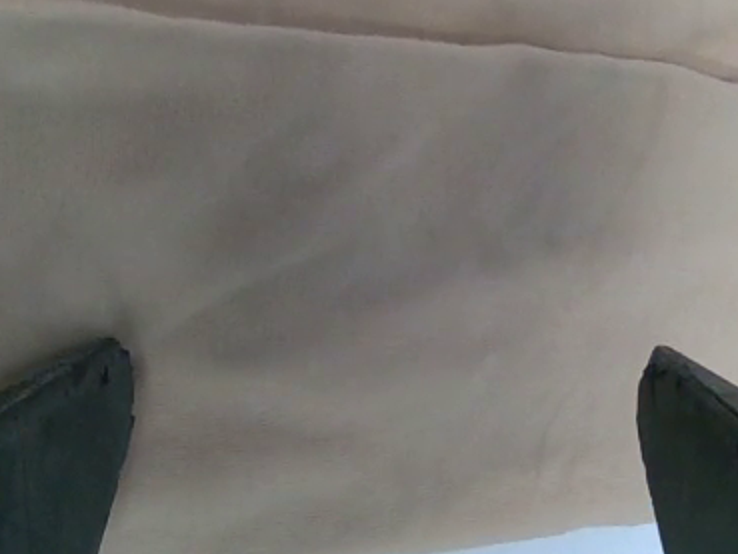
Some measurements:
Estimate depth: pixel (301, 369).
approximately 16.9 centimeters

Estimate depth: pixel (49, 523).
approximately 11.9 centimeters

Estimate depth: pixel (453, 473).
approximately 19.7 centimeters

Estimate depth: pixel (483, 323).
approximately 18.0 centimeters

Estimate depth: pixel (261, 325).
approximately 16.1 centimeters

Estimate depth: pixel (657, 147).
approximately 17.4 centimeters

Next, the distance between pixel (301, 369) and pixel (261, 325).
approximately 1.4 centimeters

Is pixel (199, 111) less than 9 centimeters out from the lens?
no

